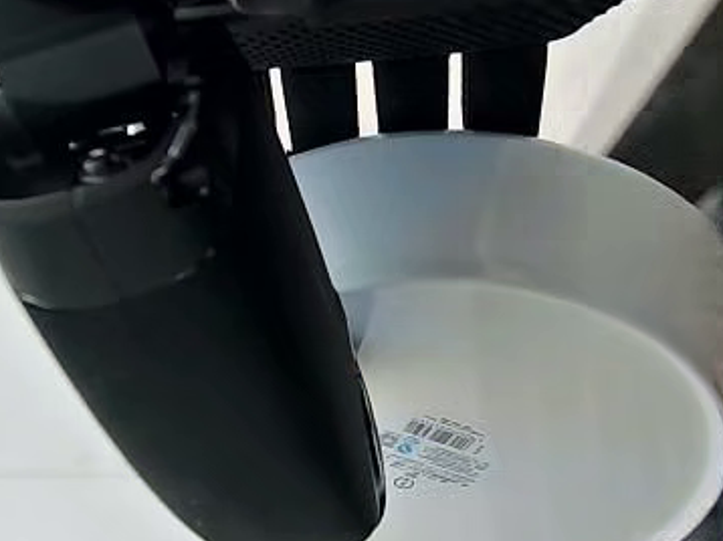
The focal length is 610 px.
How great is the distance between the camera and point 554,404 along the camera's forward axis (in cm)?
11.0

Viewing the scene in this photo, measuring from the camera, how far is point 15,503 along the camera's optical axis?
0.50 m

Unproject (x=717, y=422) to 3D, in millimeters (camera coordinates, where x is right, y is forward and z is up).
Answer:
(63, 114, -27)

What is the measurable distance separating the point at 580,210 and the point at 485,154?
18 mm

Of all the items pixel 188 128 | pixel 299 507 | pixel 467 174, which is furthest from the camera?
pixel 467 174

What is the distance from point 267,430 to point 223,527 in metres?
0.02

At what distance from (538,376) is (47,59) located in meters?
0.09

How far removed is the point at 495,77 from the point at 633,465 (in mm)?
78

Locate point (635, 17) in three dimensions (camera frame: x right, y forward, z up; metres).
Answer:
(0.082, 0.181, 0.076)

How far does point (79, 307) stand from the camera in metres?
0.06

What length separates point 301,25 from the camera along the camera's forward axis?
66 millimetres

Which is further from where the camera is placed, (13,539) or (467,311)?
(13,539)

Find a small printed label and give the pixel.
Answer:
(435, 443)

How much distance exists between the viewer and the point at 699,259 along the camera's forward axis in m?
0.11

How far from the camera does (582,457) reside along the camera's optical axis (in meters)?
0.12

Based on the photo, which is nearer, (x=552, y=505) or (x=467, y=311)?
(x=467, y=311)

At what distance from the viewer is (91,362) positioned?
2.41 inches

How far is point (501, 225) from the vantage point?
98mm
